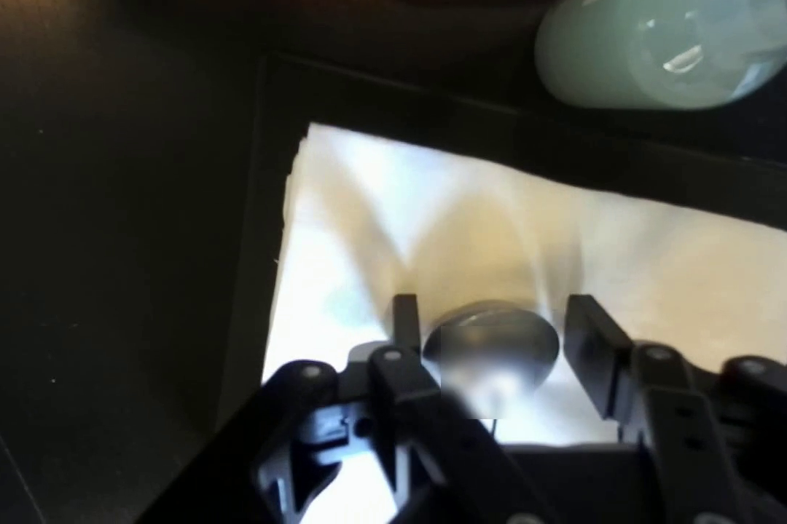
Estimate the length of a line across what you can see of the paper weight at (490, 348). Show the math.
True size ~ 3.5 cm
Endpoints: (452, 311), (534, 391)
Apparent size = sqrt((534 - 452)**2 + (391 - 311)**2) = 115 px
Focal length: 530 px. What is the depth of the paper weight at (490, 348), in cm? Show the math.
Depth = focal length * true size / apparent size = 530 * 3.5 / 115 = 16.1 cm
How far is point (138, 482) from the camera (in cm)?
29.6
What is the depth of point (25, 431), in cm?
28.5
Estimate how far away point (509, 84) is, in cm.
23.6
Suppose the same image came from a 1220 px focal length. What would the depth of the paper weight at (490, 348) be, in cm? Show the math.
Depth = focal length * true size / apparent size = 1220 * 3.5 / 115 = 37.1 cm
